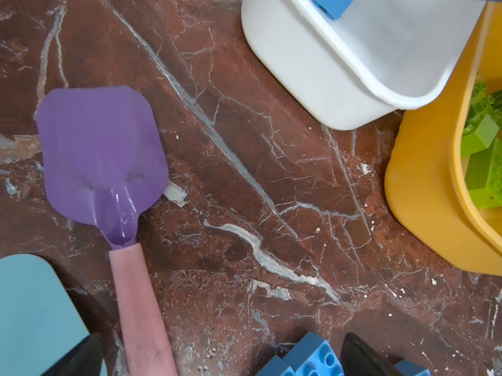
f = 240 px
[request] Which has less clearance from the photo's bottom edge, the blue brick near 311,358 or the lego near 491,163?
[reply] The blue brick
[request] If a laser pointer held at the blue brick near 311,358 put its dot on the lego near 491,163, in which direction across the image was it shining, right or left?
[reply] Right
[request] Scanning the picture right to left like Arabic text, which would you reach first, the lego near 491,163 or the blue brick near 311,358?
[reply] The lego
[request] Looking from the bottom of the picture upward, is the lego near 491,163 seen earlier than the blue brick near 311,358?
[reply] No
